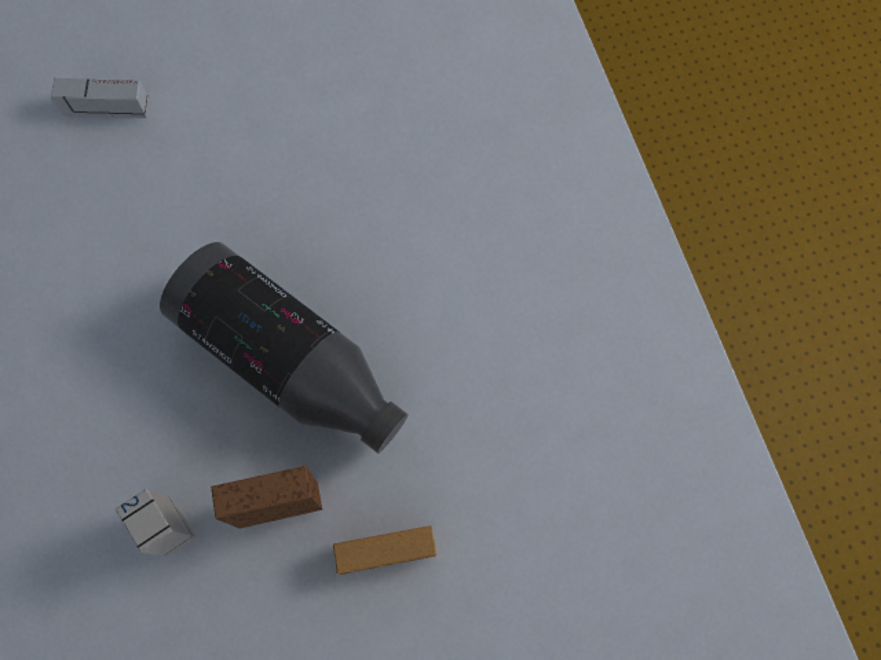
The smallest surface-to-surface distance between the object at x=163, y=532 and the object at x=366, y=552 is 3.3 inches.
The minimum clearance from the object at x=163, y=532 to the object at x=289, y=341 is 3.2 inches.
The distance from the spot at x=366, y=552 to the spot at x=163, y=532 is 4.5 inches.
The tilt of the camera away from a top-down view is 19°.
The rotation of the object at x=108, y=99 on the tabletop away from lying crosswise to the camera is 0°.
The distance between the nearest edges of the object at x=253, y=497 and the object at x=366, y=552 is 0.9 inches.
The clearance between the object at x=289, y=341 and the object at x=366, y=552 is 1.9 inches.
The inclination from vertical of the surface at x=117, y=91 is 88°.
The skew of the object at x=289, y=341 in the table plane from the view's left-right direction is 37°.
